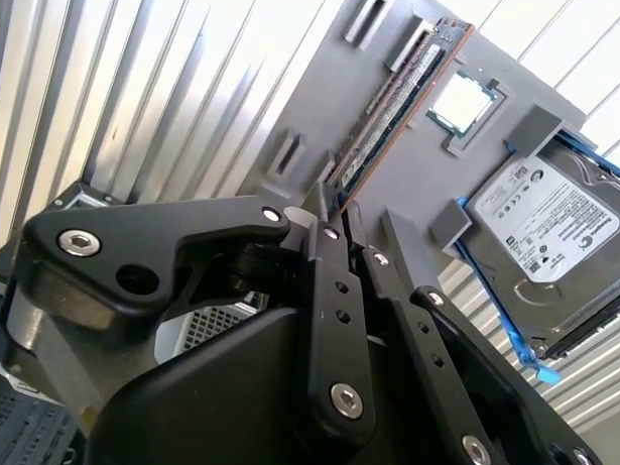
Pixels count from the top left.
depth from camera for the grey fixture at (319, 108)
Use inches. 11.7 inches.
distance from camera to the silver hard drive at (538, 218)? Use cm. 26.7 centimetres.
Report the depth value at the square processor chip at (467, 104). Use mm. 289 millimetres.
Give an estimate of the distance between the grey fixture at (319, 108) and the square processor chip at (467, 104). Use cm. 10.8 centimetres.
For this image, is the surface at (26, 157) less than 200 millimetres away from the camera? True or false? False.
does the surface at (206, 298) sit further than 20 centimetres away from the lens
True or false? False.
